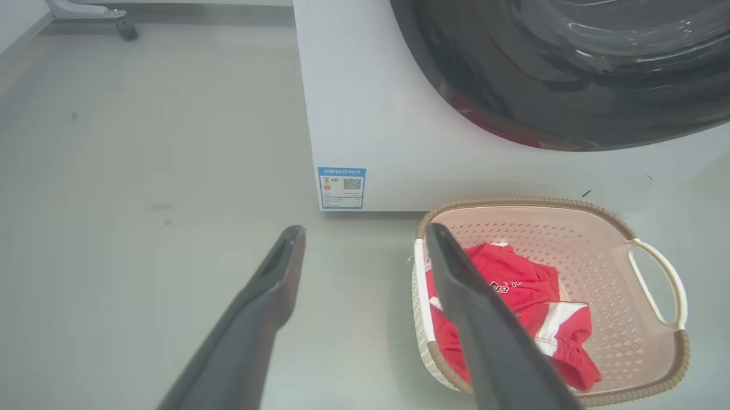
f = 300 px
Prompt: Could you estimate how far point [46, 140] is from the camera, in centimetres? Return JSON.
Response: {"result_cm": 63.7}

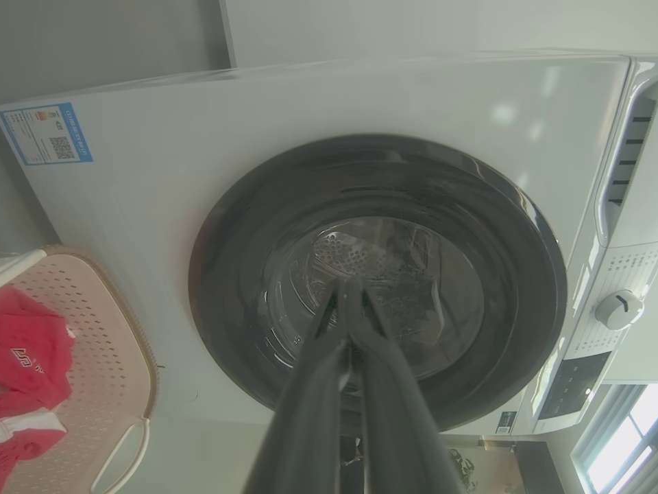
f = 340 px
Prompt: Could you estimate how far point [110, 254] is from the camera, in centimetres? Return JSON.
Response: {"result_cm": 49.8}

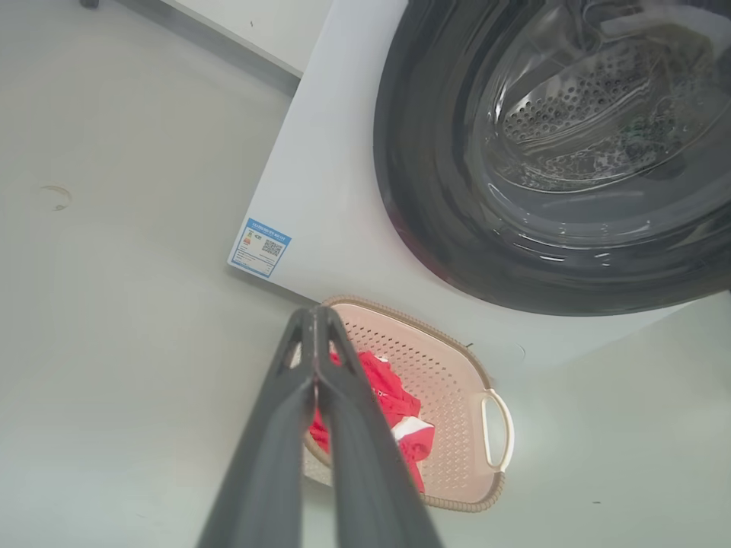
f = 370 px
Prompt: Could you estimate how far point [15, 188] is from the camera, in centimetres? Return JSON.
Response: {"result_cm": 51.1}

